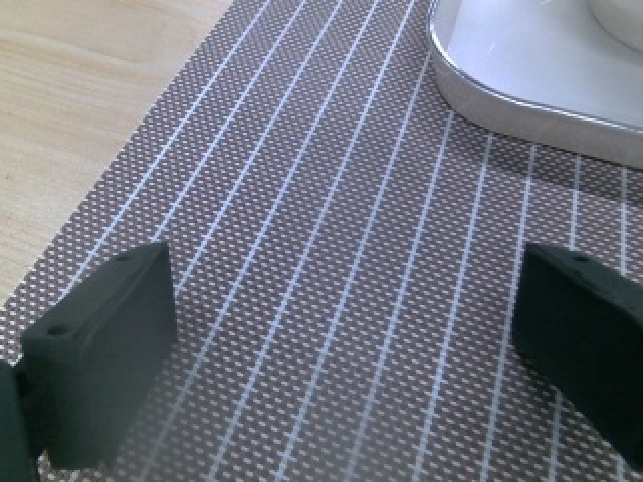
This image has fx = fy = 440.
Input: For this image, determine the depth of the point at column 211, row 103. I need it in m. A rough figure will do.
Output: The depth is 0.14m.
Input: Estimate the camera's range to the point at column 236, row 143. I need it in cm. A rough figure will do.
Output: About 13cm.
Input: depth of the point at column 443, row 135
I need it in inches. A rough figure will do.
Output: 5in from the camera.
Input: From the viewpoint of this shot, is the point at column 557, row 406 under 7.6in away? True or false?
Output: true
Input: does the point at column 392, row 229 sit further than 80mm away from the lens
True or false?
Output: true
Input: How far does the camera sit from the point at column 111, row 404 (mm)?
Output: 65mm.
